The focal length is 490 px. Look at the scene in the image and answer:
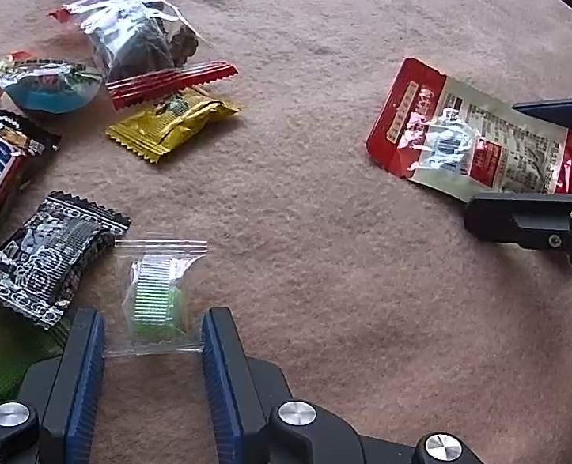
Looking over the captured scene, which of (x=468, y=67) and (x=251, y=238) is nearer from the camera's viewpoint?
(x=251, y=238)

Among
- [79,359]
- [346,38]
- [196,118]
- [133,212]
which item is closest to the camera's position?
[79,359]

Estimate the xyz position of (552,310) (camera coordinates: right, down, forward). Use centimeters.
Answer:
(10.0, 2.9, 15.9)

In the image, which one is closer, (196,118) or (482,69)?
(196,118)

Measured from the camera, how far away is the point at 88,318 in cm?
10.5

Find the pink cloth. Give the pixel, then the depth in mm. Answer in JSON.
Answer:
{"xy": [321, 51], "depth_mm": 228}

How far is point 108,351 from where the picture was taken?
112 mm

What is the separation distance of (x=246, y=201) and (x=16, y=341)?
8.2 cm

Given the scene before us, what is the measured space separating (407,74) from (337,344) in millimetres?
140

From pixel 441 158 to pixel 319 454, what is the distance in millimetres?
141

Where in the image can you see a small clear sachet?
(159, 296)

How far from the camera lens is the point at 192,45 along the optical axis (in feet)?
0.60

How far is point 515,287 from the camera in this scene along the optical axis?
161mm

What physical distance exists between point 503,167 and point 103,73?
161 mm

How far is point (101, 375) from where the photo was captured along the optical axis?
10.6 cm

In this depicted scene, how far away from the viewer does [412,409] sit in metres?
0.13

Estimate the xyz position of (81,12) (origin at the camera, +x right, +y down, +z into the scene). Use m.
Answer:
(-0.081, -0.091, 0.173)

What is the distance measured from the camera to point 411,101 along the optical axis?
0.680ft

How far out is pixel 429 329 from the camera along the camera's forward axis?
0.14 meters
